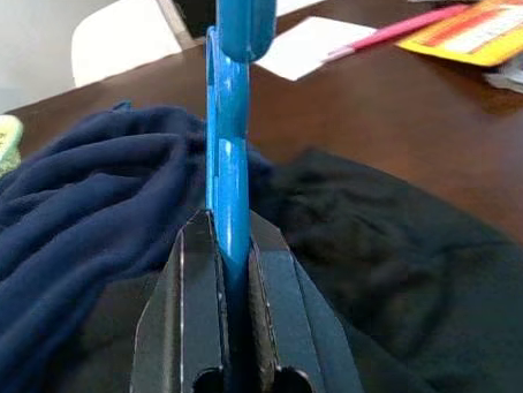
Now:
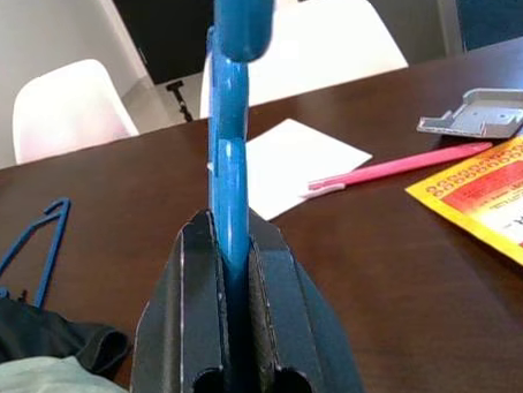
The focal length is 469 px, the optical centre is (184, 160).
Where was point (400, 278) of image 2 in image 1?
[386, 94]
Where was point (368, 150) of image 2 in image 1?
[374, 26]
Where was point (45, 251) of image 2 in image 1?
hidden
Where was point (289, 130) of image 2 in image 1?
[312, 24]
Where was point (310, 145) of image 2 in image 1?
[329, 31]
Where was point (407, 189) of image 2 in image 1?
[399, 44]
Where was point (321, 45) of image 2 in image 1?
out of view
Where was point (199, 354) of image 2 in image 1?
on the gripper
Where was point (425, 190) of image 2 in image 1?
[413, 42]
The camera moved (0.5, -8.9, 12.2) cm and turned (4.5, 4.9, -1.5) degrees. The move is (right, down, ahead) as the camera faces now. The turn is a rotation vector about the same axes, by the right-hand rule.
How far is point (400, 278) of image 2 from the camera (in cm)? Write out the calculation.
Same point in image 1: (386, 94)
Lens distortion: small
Without the rotation = (386, 94) rotated by (-4.5, -4.9, 1.5) degrees = (340, 137)
Parallax in y = 137 − 278 = -141 px
Pixels from centre = 137 − 160 = -23 px
Depth = (focal length × move down − pixels from centre × move ahead) ÷ parallax = (469 × (-8.9) − (-23) × 12.2) ÷ (-141) = (-4174.1 − (-280.6)) ÷ (-141) = -3893.5 ÷ (-141) = 27.6 cm
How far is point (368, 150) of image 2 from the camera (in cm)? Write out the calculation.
Same point in image 1: (374, 26)
Lens distortion: small
Without the rotation = (374, 26) rotated by (-4.5, -4.9, 1.5) degrees = (329, 73)
Parallax in y = 73 − 150 = -77 px
Pixels from centre = 73 − 160 = -87 px
Depth = (focal length × move down − pixels from centre × move ahead) ÷ parallax = (469 × (-8.9) − (-87) × 12.2) ÷ (-77) = (-4174.1 − (-1061.4)) ÷ (-77) = -3112.7 ÷ (-77) = 40.4 cm
